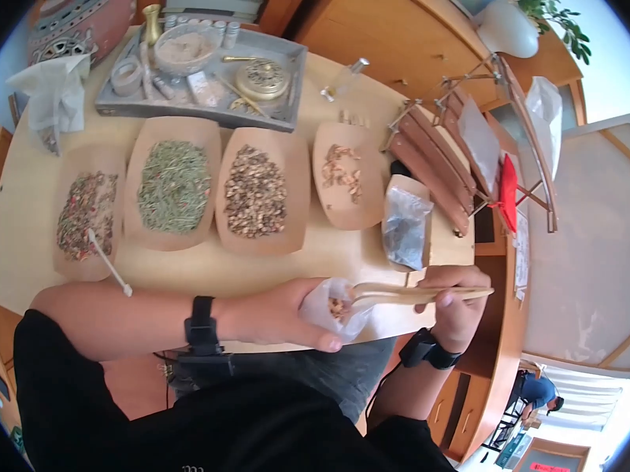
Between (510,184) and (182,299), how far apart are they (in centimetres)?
60.4

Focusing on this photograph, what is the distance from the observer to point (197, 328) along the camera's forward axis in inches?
8.78

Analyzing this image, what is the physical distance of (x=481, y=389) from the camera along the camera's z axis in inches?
24.11

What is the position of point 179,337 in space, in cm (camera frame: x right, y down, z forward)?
(-15.1, 11.3, 22.1)

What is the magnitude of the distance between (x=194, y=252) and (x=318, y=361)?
1.298 feet

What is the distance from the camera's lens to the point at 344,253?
0.39 meters

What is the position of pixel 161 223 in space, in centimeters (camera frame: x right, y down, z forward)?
(-18.9, -1.6, 25.3)

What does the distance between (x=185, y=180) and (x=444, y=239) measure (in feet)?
1.71

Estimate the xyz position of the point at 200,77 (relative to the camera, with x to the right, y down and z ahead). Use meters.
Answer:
(-0.167, -0.228, 0.264)

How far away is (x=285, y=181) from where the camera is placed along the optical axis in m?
0.33

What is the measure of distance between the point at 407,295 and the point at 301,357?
36.9 cm

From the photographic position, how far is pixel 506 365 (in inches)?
24.24

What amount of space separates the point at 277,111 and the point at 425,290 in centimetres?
31.6

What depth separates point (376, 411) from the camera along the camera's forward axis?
36.9cm

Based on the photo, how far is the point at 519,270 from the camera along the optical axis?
2.093ft

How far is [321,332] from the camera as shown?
23.7 centimetres

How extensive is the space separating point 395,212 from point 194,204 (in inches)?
12.95

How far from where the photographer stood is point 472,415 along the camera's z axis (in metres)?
0.60
